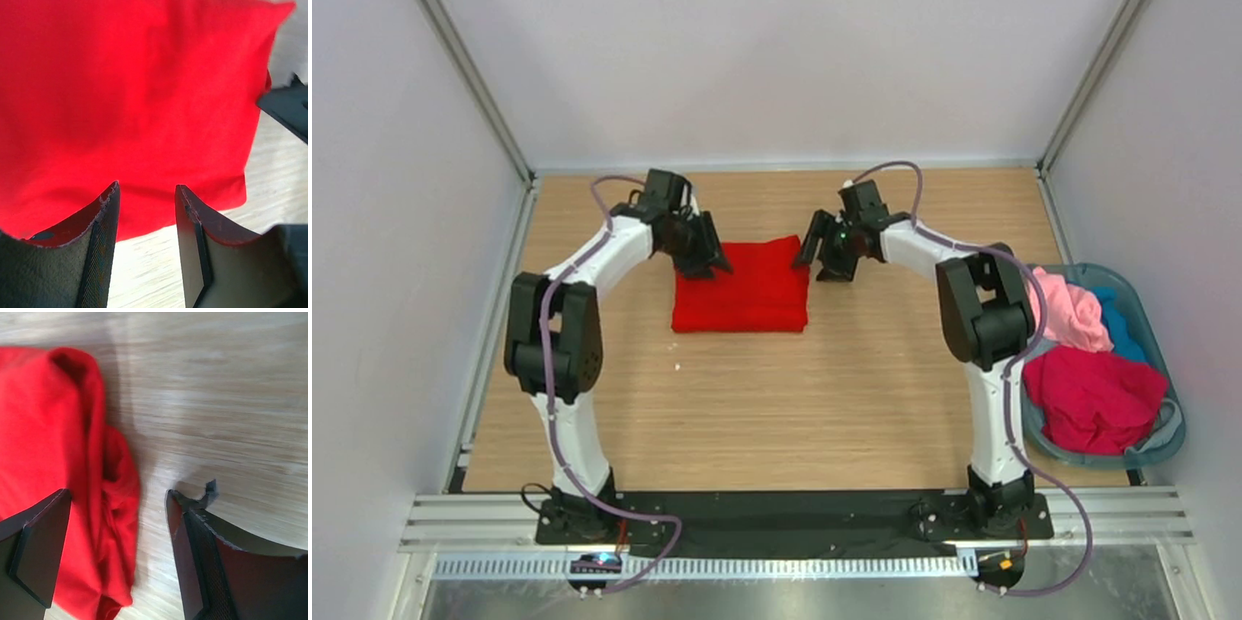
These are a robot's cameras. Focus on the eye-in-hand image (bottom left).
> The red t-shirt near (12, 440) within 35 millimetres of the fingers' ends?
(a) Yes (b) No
(b)
